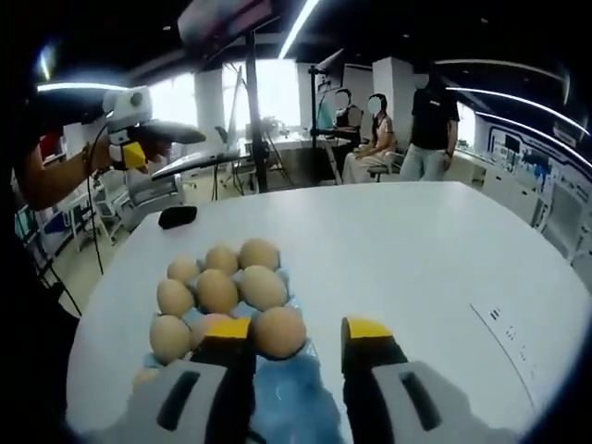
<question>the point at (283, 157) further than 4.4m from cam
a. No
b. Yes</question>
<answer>a</answer>
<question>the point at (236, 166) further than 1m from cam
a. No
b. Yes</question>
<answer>b</answer>
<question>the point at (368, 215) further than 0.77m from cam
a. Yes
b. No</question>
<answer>b</answer>
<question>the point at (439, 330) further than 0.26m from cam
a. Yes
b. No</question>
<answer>b</answer>
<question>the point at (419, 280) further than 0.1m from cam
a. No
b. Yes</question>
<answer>b</answer>
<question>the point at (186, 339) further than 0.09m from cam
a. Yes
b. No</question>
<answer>a</answer>
